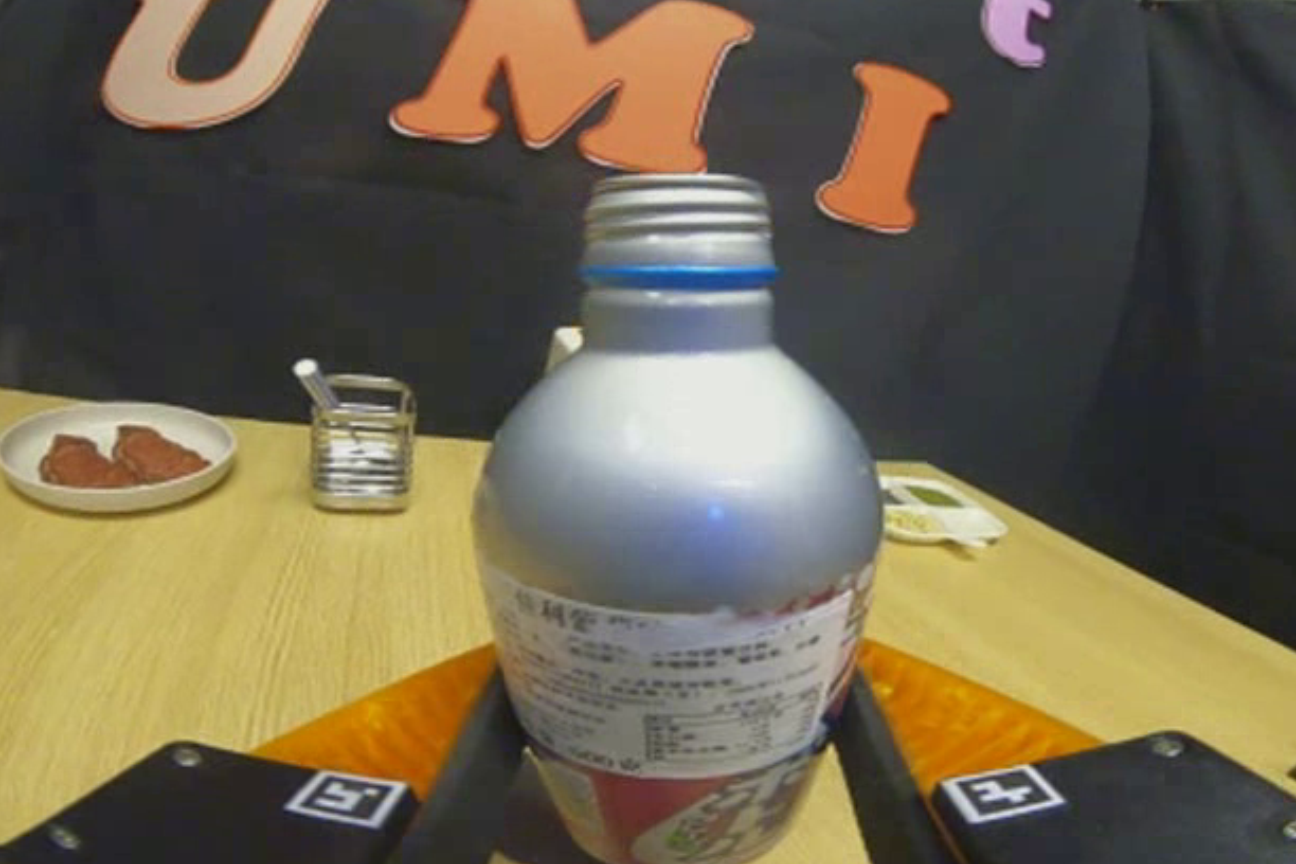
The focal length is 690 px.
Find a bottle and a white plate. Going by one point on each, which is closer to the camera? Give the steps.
Bottle: pixel (672, 509), depth: about 8.5 cm
White plate: pixel (191, 428), depth: about 47.0 cm
Depths: 8.5 < 47.0
Closer: bottle
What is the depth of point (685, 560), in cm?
8.4
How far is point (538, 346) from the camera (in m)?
0.64
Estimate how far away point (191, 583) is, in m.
0.30
